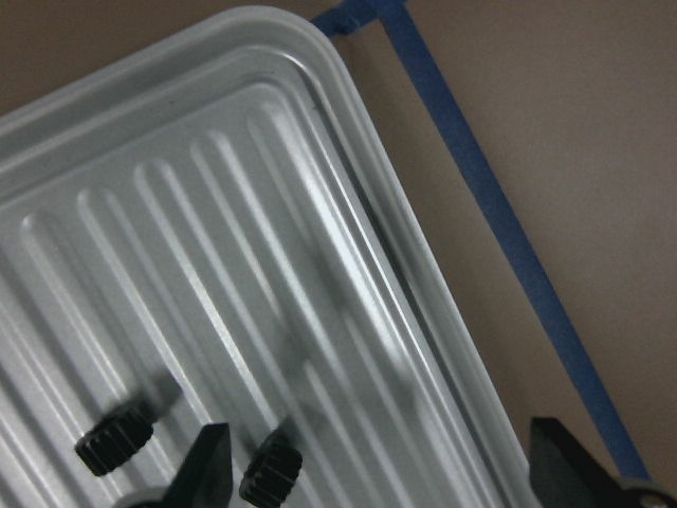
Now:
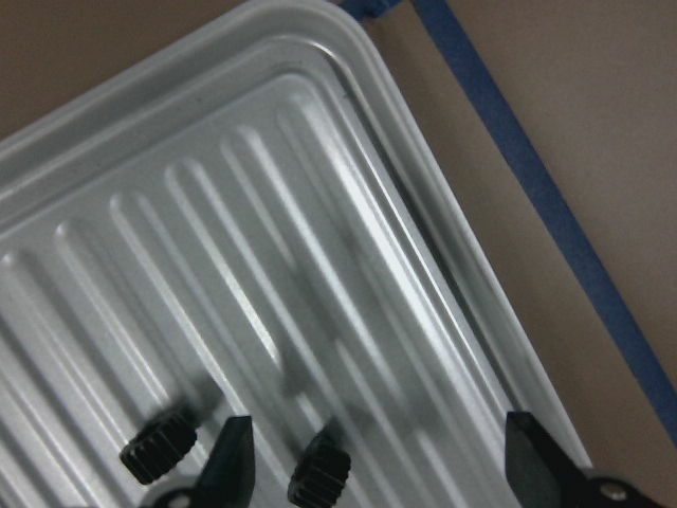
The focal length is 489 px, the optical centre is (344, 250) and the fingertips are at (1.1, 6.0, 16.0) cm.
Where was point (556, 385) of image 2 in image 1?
[502, 392]
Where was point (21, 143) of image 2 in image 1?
out of view
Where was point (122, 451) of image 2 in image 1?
[77, 443]
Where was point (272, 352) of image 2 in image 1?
[231, 352]
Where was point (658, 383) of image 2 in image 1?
[597, 396]
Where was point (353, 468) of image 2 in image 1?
[304, 466]
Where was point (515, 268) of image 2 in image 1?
[468, 281]
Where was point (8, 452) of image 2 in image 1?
out of view
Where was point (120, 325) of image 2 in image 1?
[81, 318]
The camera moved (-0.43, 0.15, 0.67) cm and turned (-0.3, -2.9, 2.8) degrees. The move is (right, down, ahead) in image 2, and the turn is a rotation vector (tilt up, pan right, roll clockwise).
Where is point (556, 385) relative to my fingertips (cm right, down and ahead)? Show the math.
In image 1: (502, 392)
Lens distortion: small
Corrected for the turn = (502, 392) rotated by (0.3, 2.9, -2.8) degrees = (536, 383)
Disparity in x = 536 − 556 = -20 px
Pixels from centre = 536 − 344 = 192 px
Depth = (focal length × move right − pixels from centre × move ahead) ÷ disparity = (489 × (-0.43) − 192 × 0.67) ÷ (-20) = (-210.27 − 128.64) ÷ (-20) = -338.91 ÷ (-20) = 16.9 cm
Right of the camera = (x − centre x) × depth ÷ focal length = (556 − 344) × 16.9 ÷ 489 = 7.3 cm
Down from the camera = (y − centre y) × depth ÷ focal length = (385 − 250) × 16.9 ÷ 489 = 4.7 cm
Offset = (right, down, depth) − fingertips = (7.3, 4.7, 16.9) − (1.1, 6.0, 16.0) = (6.2, -1.3, 0.9) cm
Would the fingertips close on that exact spot? no
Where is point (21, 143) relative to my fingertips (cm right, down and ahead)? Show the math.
In image 1: out of view, so can't triangulate
Depth by eye ≈ 14.5 cm
Right of the camera = (x − centre x) × depth ÷ focal length = (21 − 344) × 14.5 ÷ 489 = -9.6 cm
Down from the camera = (y − centre y) × depth ÷ focal length = (143 − 250) × 14.5 ÷ 489 = -3.2 cm
Offset = (right, down, depth) − fingertips = (-9.6, -3.2, 14.5) − (1.1, 6.0, 16.0) = (-10.7, -9.2, -1.5) cm
Would the fingertips close on that exact spot? no
